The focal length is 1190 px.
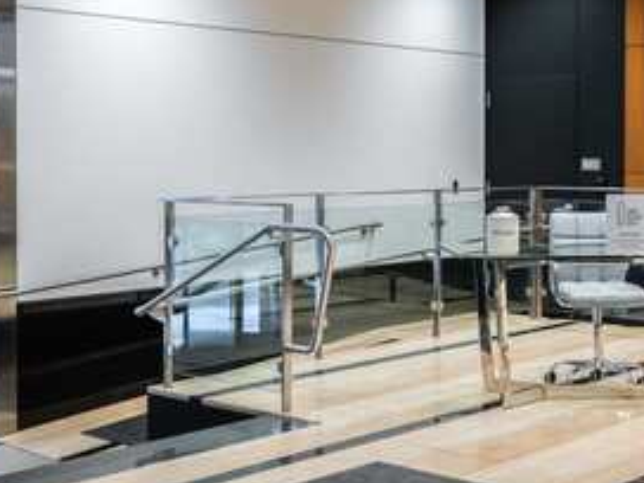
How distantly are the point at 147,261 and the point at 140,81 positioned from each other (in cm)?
114

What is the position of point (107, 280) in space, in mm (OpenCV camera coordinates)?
(-1313, 235, 7557)

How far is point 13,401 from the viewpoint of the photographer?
720 centimetres

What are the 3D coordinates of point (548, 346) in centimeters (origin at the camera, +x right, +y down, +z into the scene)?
(130, 61, 681)

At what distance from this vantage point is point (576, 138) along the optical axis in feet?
30.8

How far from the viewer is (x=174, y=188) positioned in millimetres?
7831

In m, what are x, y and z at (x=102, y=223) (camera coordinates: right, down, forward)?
(-1.33, -0.11, 7.48)

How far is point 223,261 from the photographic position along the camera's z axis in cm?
568

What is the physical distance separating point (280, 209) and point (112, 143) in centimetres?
233

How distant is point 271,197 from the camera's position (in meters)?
8.14

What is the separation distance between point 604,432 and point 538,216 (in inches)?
71.5

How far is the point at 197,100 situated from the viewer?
7.91 metres

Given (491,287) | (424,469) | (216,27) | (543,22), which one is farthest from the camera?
(543,22)

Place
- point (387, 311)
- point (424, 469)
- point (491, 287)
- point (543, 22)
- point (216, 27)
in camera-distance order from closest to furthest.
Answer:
point (424, 469) → point (491, 287) → point (387, 311) → point (216, 27) → point (543, 22)

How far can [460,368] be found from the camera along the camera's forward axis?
6.18m

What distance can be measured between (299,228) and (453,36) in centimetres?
478

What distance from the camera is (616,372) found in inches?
225

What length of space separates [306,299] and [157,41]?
2929 millimetres

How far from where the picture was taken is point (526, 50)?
9.59 meters

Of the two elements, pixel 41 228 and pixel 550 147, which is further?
pixel 550 147

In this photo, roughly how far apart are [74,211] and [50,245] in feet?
0.80

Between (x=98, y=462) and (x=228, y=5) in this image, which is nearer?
(x=98, y=462)

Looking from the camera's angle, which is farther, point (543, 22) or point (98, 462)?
point (543, 22)
